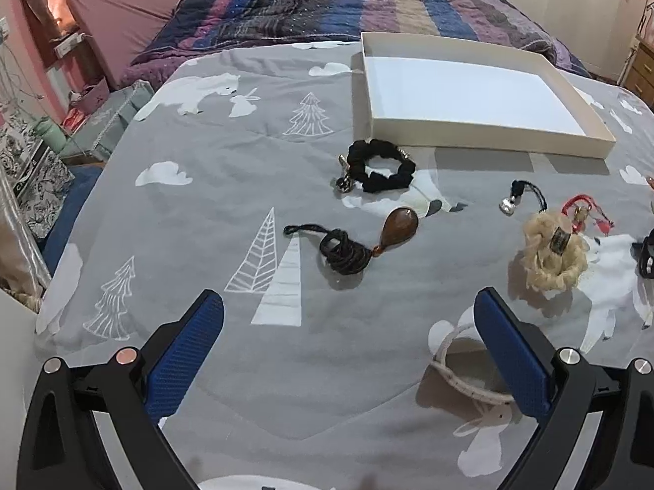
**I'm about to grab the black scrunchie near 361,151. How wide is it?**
It's about 6 centimetres across.

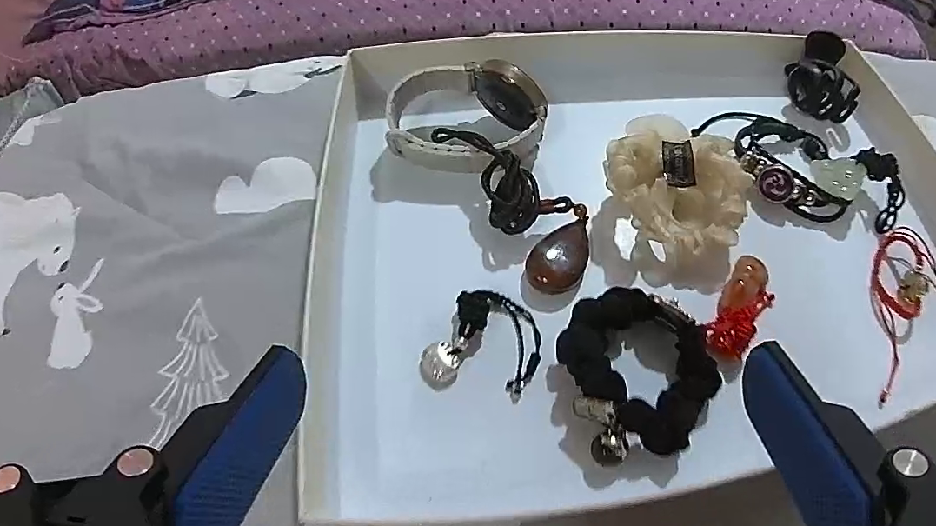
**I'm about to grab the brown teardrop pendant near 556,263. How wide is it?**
It's about 2 centimetres across.

